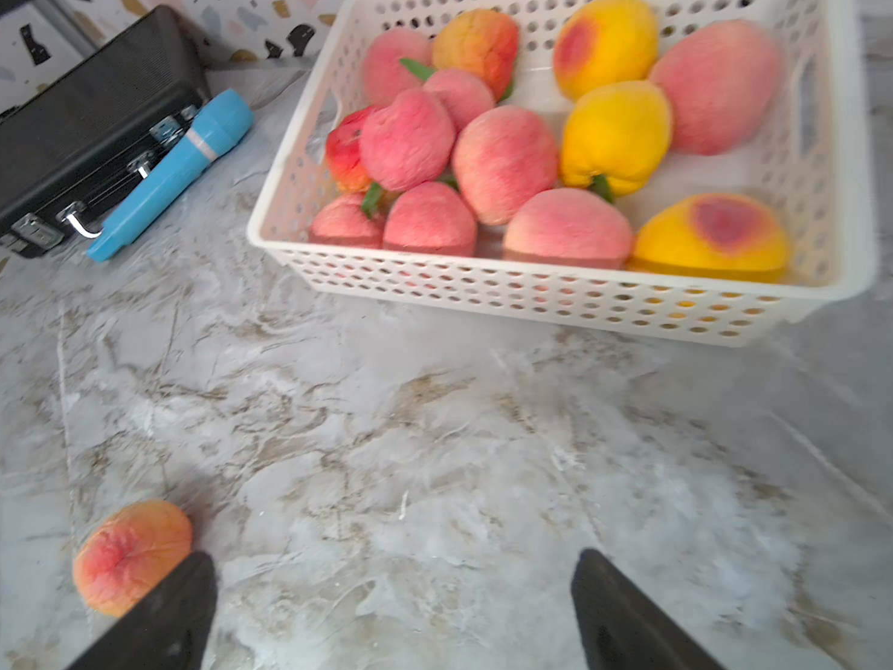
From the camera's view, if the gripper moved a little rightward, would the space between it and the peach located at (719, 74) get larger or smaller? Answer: smaller
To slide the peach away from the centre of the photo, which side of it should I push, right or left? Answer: left
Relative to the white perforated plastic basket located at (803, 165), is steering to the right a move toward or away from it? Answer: toward
